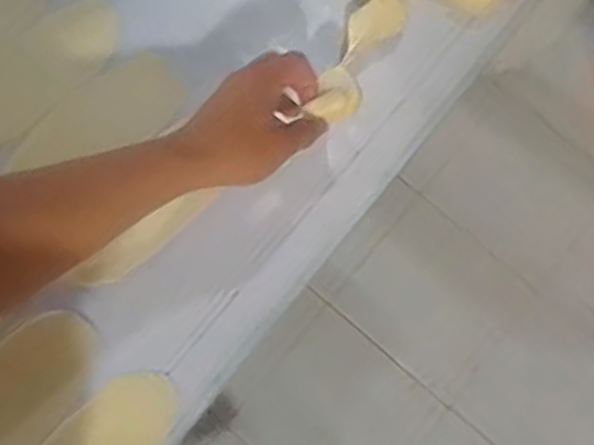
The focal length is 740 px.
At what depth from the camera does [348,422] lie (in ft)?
4.628

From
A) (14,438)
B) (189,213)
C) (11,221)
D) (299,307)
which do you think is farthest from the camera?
(299,307)

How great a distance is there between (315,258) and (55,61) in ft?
0.963

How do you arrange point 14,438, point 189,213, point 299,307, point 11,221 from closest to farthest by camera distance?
point 11,221, point 14,438, point 189,213, point 299,307

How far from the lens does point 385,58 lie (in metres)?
0.697

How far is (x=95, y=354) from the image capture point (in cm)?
58.8

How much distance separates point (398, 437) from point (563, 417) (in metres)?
0.386

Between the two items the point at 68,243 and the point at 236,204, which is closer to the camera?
the point at 68,243

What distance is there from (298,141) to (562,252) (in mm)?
1269

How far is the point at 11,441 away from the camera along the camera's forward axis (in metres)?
0.567

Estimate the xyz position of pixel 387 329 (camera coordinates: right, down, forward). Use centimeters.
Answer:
(17.8, 21.2, 148.6)

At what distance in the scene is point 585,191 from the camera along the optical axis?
166.4cm

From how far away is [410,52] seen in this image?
2.303 ft

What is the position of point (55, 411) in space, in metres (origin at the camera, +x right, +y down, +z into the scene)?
(-0.190, 0.148, 0.576)

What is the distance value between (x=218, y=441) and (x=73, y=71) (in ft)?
2.927

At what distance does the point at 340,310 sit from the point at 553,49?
729mm

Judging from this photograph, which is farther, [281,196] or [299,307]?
[299,307]

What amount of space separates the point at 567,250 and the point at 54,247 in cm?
141.4

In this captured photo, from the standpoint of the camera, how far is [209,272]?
24.48 inches

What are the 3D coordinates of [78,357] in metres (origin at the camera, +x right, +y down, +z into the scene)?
(-0.175, 0.108, 0.587)

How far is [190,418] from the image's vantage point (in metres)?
0.593

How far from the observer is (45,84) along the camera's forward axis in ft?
2.134

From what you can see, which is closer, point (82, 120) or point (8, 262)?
point (8, 262)
